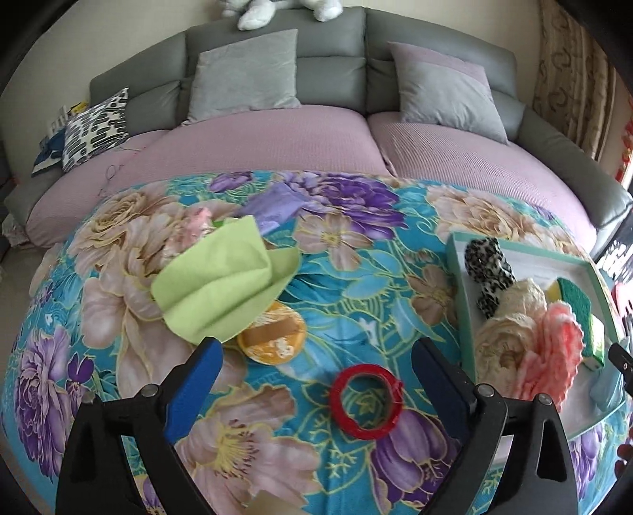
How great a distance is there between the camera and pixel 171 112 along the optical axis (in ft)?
2.448

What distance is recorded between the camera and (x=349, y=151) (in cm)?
43.4

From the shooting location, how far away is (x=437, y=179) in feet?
1.321

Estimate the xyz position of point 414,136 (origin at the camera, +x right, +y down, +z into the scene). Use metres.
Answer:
(0.248, -0.344, 0.506)

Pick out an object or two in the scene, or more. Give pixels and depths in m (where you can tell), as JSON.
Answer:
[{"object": "purple cloth", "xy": [277, 206], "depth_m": 0.271}, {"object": "grey sofa", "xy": [332, 63], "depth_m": 0.646}, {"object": "red tape ring", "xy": [366, 400]}, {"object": "light green cloth", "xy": [226, 277], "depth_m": 0.178}]

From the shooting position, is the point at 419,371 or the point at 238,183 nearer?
the point at 419,371

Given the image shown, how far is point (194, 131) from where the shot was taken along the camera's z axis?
1.800 ft

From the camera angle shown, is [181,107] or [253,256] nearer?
[253,256]

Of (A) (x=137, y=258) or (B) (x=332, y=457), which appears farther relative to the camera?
(A) (x=137, y=258)

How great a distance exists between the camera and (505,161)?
44.6 cm

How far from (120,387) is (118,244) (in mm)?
205

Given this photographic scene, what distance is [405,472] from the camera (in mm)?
123

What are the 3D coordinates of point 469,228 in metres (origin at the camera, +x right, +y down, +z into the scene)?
(0.206, -0.059, 0.274)

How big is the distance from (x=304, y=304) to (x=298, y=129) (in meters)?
0.454

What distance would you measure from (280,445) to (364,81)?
1.021m

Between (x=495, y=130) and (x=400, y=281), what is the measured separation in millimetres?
765

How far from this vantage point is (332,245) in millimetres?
255

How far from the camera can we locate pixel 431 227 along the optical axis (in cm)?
27.4
